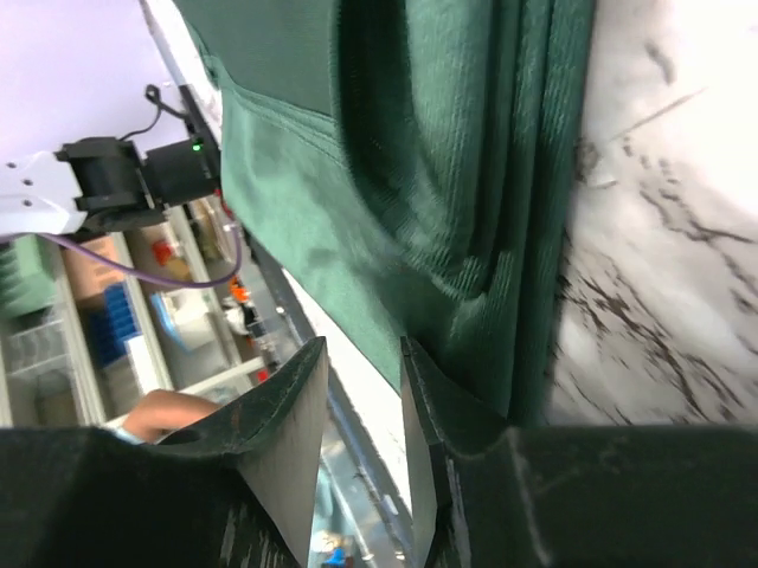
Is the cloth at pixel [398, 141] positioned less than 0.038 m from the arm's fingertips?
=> No
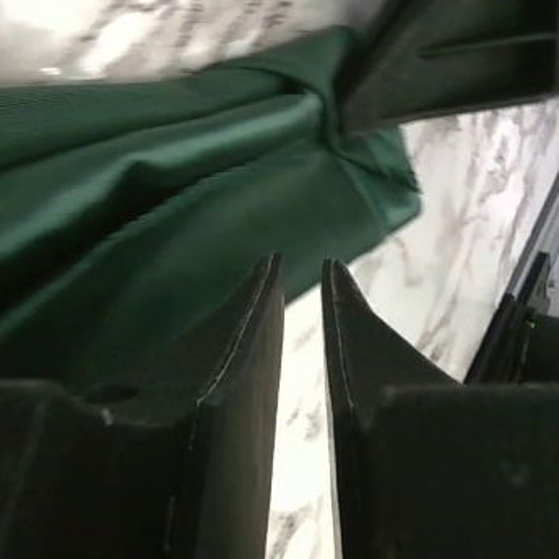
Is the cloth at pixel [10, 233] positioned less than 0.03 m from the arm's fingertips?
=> No
